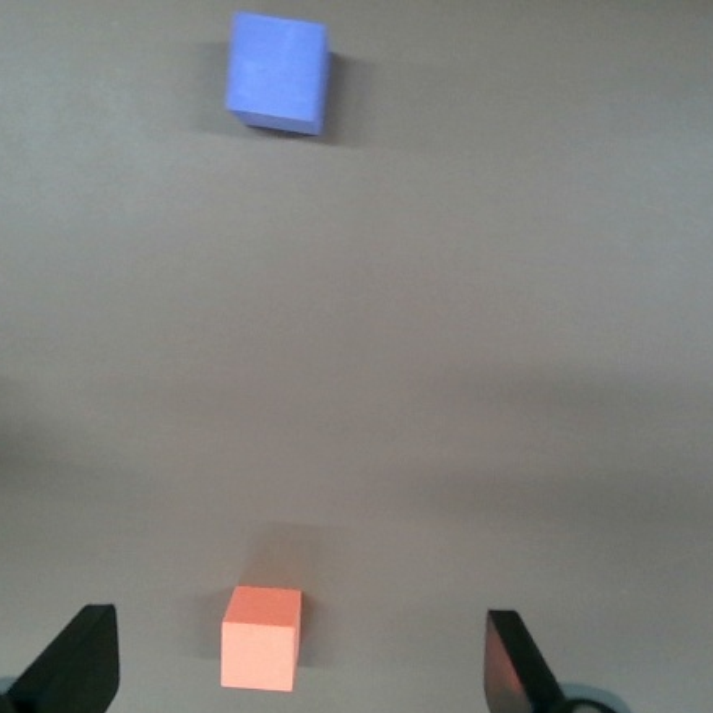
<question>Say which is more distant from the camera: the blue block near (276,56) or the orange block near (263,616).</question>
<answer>orange block</answer>
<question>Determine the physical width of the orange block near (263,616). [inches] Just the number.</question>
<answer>2.5</answer>
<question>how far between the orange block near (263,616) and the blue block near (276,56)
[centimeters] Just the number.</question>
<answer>42.9</answer>
